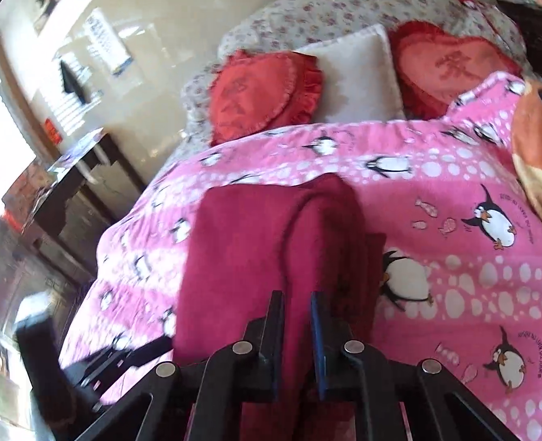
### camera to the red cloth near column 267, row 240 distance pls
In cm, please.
Approx. 18.2 cm.

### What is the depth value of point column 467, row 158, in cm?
Approx. 19.2 cm.

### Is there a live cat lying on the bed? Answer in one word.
No

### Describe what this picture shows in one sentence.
A black gripper is at a dark red cloth above a bed with a pink penguin-patterned cover and red and white pillows.

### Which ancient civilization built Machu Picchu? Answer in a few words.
The Inca

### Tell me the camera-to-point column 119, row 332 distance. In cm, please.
Approx. 32.7 cm.

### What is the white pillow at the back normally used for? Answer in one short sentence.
It is used to support the head while resting or sleeping.

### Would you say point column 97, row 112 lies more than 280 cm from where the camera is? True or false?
False.

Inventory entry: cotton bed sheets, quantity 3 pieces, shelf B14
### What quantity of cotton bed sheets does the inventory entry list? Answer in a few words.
3 pieces

